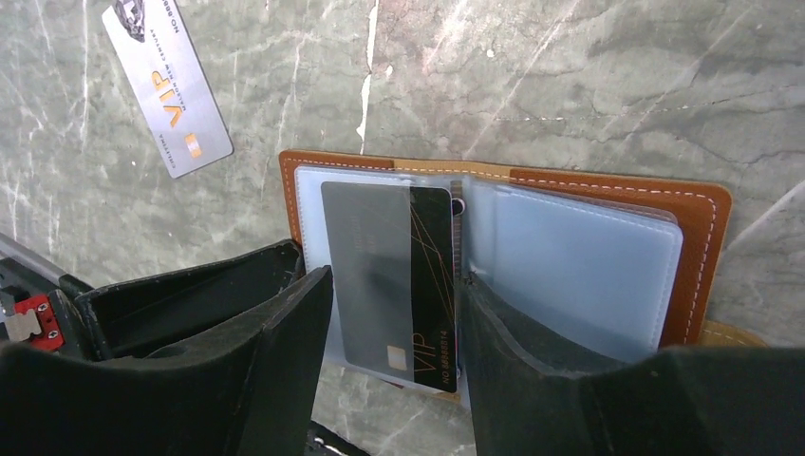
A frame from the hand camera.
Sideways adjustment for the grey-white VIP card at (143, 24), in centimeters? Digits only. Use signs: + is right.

-12.1

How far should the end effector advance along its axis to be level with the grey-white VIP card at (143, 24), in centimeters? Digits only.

11.5

